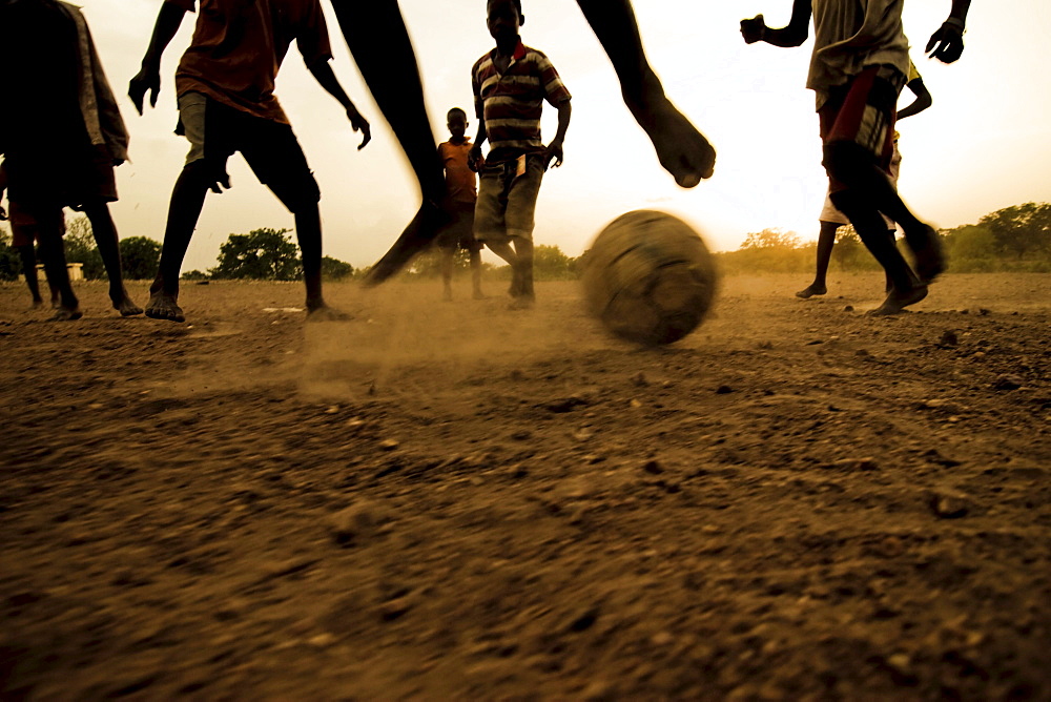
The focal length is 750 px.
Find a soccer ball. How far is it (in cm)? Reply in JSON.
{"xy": [648, 277], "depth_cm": 125.7}
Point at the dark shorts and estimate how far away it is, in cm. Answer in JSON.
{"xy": [251, 143], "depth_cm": 195.2}
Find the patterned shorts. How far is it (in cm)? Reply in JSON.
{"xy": [864, 114], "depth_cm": 179.1}
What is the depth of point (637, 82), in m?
1.453
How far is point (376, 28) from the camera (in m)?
1.583
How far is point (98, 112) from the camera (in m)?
2.196
